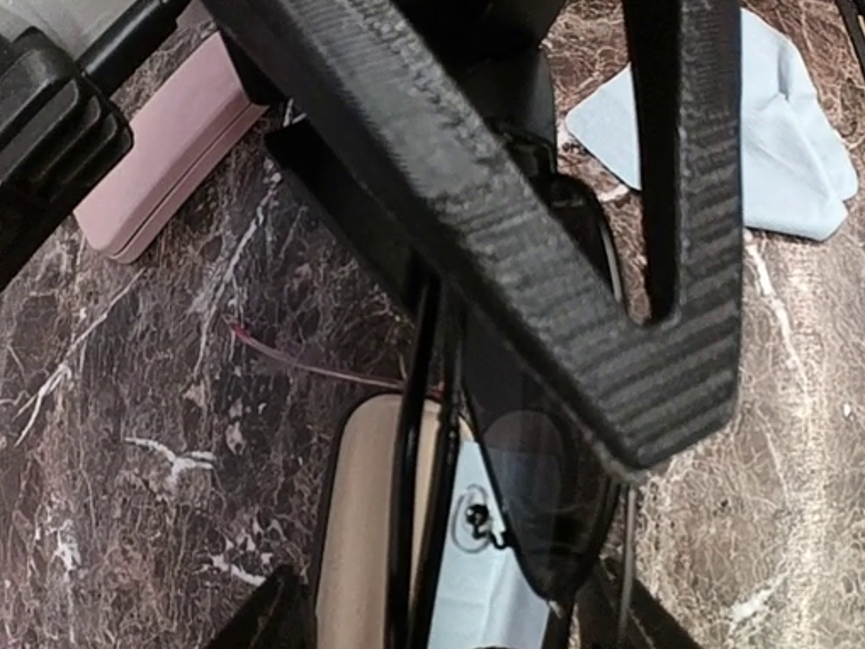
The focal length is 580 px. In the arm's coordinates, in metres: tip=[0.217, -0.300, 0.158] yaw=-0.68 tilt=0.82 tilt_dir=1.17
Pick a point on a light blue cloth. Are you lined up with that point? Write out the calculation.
Light blue cloth: at (797, 169)
Going straight down, the gripper lands at: (547, 529)
Gap right in the picture ≈ 0.131 m
Gap up in the picture ≈ 0.143 m
Picture right, in the arm's axes = (cos(yaw), sin(yaw)) = (cos(-0.68), sin(-0.68)) = (0.778, -0.629)
Picture up, in the arm's axes = (-sin(yaw), cos(yaw)) = (0.629, 0.778)
Move = gap right · picture right + gap up · picture up = 0.131 · (0.778, -0.629) + 0.143 · (0.629, 0.778) = (0.192, 0.029) m
New position = tip + move = (0.217, -0.300) + (0.192, 0.029) = (0.409, -0.271) m
Distance to move = √(0.192² + 0.029²) = 0.194 m
Lined up (within 0.02 m)? 0.194 ≥ 0.02, so no
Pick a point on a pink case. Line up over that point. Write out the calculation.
Pink case: at (201, 112)
Going straight down, the gripper lands at: (547, 529)
Gap right in the picture ≈ -0.183 m
Gap up in the picture ≈ 0.230 m
Picture right, in the arm's axes = (cos(yaw), sin(yaw)) = (cos(-0.68), sin(-0.68)) = (0.778, -0.629)
Picture up, in the arm's axes = (-sin(yaw), cos(yaw)) = (0.629, 0.778)
Move = gap right · picture right + gap up · picture up = -0.183 · (0.778, -0.629) + 0.230 · (0.629, 0.778) = (0.002, 0.294) m
New position = tip + move = (0.217, -0.300) + (0.002, 0.294) = (0.219, -0.006) m
Distance to move = √(0.002² + 0.294²) = 0.294 m
Lined up before the move (within 0.02 m)? 0.294 ≥ 0.02, so no
